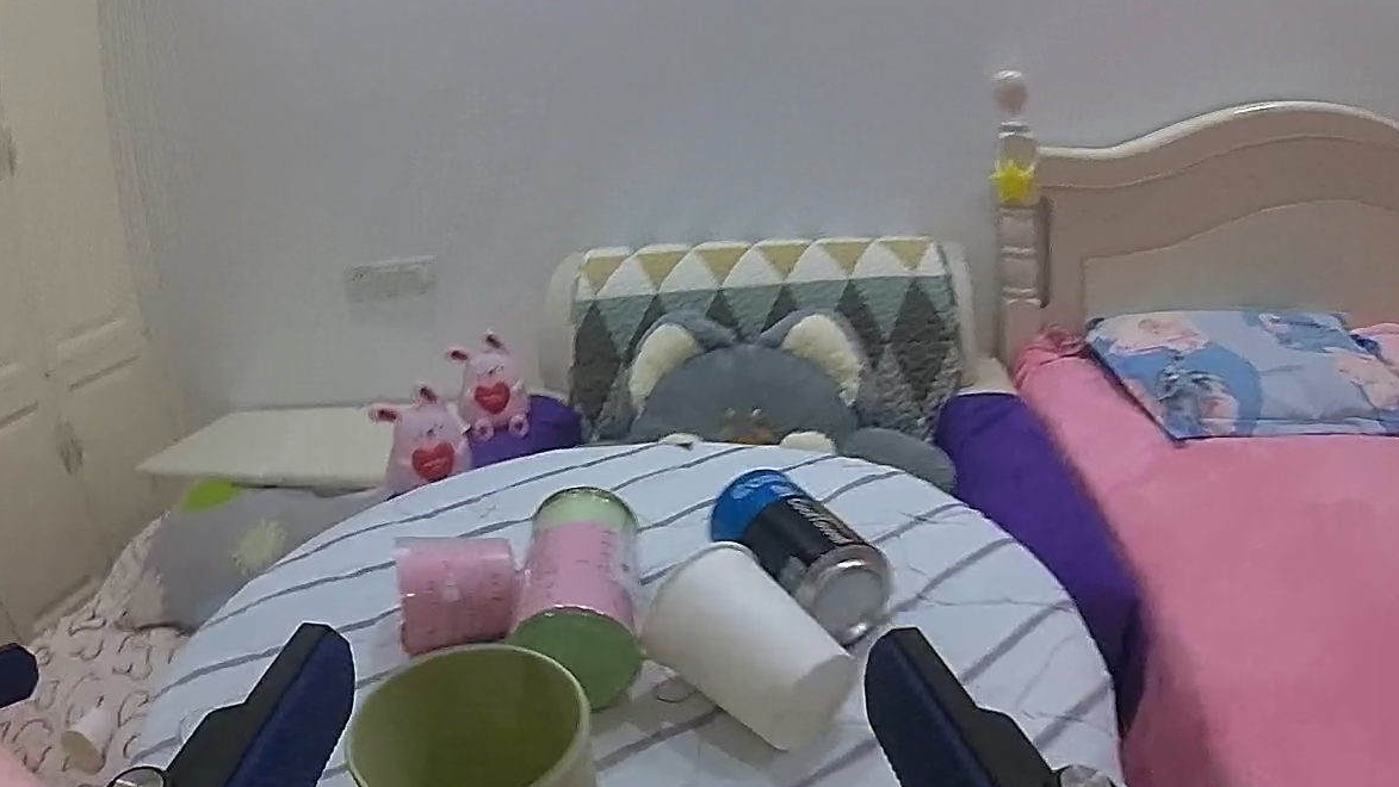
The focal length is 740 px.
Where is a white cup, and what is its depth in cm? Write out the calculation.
Position in the image: (722, 623)
Opposite edges: (712, 699), (788, 595)
Size in pixels = sqrt((788 - 712)^2 + (699 - 595)^2) = 129 px
True size: about 5.8 cm
Depth = focal length * true size / size in pixels = 740 * 5.8 / 129 = 33.3 cm
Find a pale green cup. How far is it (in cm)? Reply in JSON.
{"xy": [470, 751], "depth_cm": 25.0}
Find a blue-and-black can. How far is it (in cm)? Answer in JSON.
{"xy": [800, 541], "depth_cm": 36.7}
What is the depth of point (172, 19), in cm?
145.5
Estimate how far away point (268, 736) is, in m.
0.082
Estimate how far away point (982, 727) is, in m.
0.082
